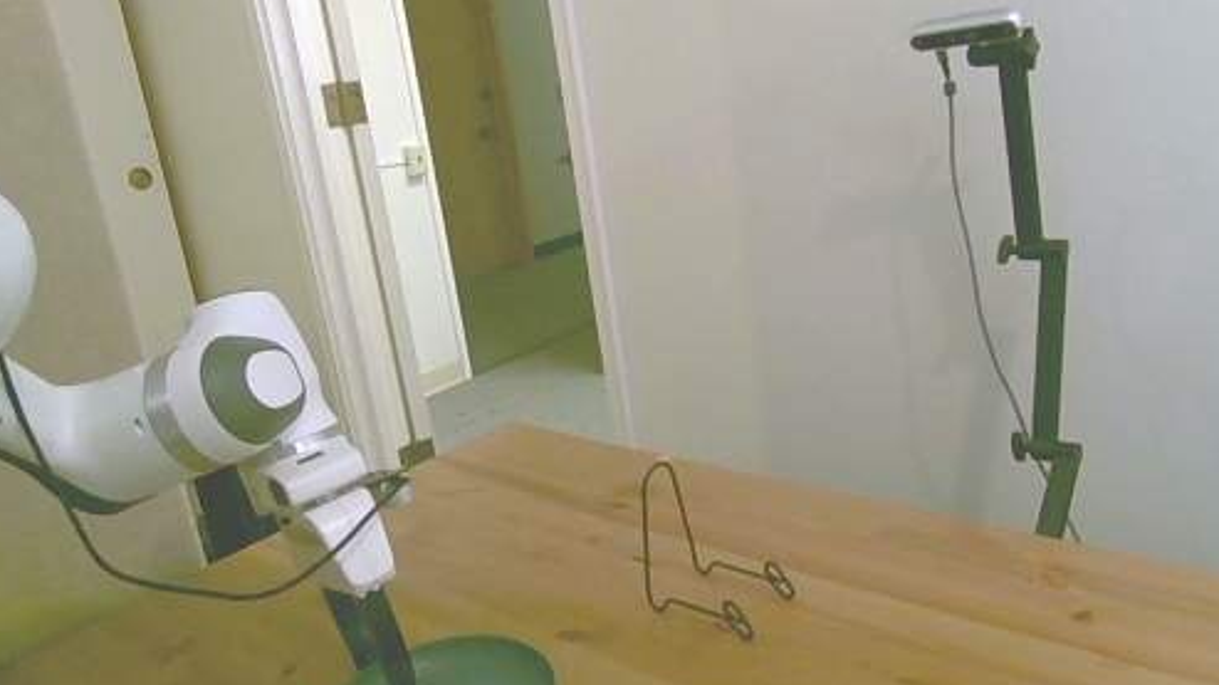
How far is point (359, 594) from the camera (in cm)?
76.5
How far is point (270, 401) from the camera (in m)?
0.72
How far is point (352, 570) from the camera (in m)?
0.73
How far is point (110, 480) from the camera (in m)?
0.70
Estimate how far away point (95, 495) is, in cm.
70.6
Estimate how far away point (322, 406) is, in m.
0.81
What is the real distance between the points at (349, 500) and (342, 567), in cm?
5.0
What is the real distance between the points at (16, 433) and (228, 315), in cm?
16.6
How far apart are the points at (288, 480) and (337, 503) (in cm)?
4.2
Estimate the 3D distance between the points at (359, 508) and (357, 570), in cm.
4.6
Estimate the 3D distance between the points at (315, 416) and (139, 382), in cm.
14.1
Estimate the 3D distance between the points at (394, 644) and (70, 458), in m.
0.28
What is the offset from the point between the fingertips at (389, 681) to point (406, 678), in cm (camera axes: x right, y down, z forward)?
2.5, -1.7, -3.9
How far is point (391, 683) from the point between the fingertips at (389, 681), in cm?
5.1
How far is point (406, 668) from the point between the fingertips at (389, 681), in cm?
5.2
